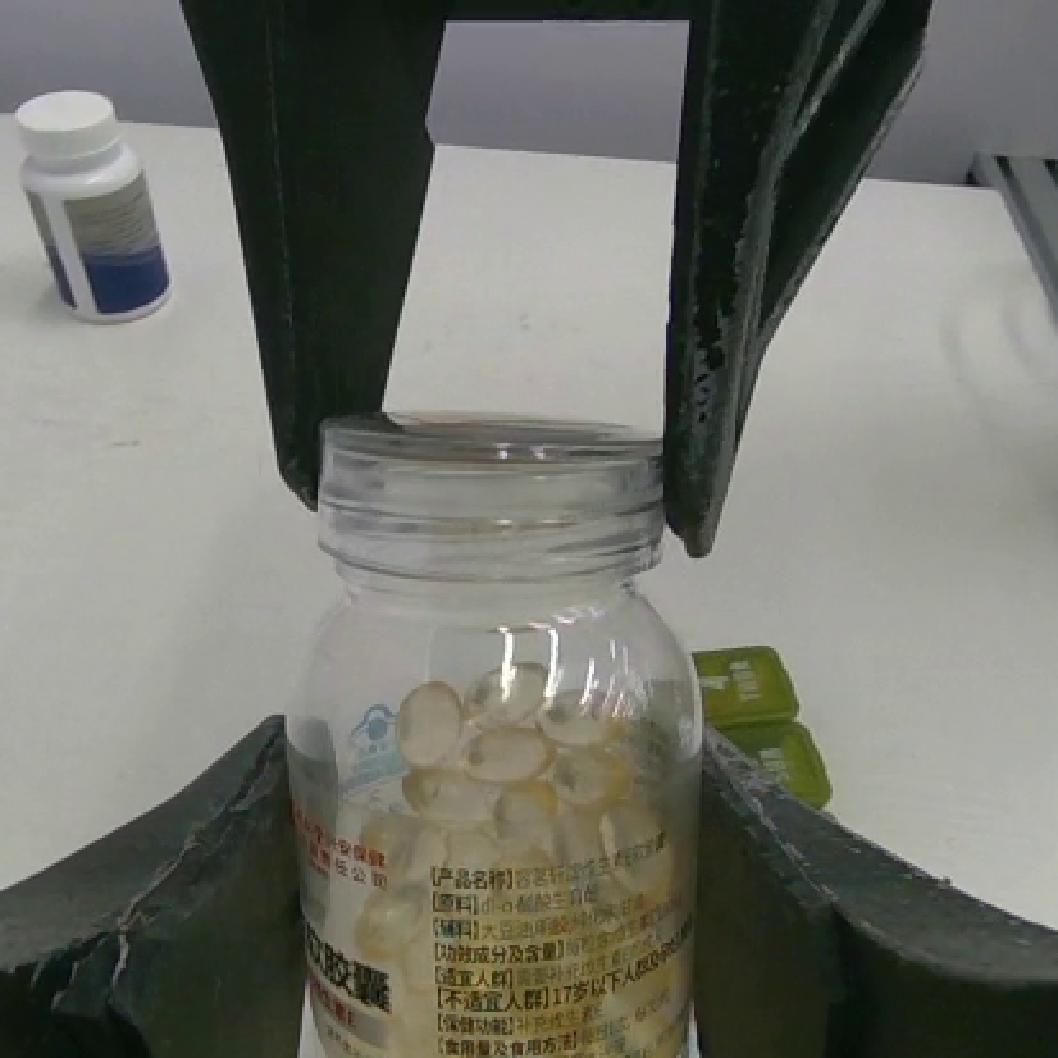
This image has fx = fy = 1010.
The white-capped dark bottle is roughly 5 centimetres across.
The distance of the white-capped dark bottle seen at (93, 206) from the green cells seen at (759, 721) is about 35 centimetres.
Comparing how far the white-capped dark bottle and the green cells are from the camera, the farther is the white-capped dark bottle.
